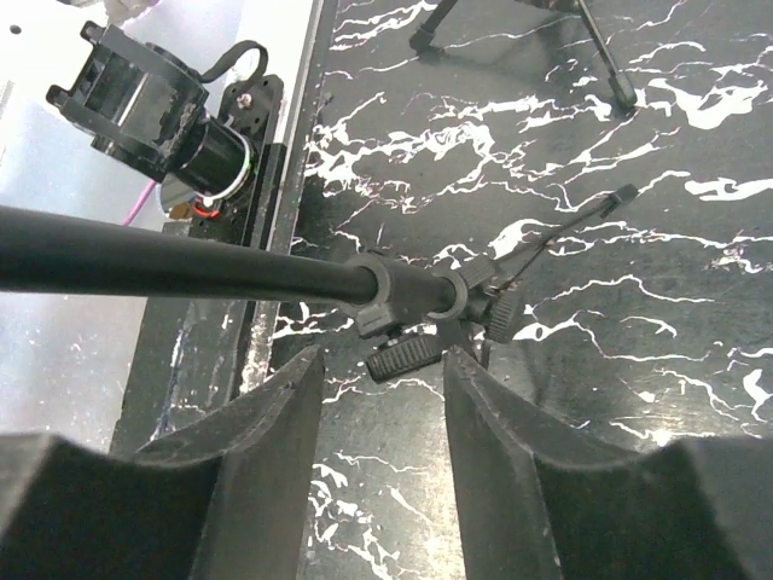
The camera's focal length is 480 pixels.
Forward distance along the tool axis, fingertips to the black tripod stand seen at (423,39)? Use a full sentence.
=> In the gripper's forward direction, the gap from the tips to the black tripod stand seen at (423,39) measures 12.3 inches.
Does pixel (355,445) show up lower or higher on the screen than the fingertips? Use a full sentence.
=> Pixel (355,445) is lower in the camera image.
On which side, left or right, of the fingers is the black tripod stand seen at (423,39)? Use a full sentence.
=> In the photo, the black tripod stand seen at (423,39) is found to the right of the gripper.
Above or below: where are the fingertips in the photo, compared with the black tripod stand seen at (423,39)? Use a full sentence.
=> In the photo, the fingertips are below the black tripod stand seen at (423,39).
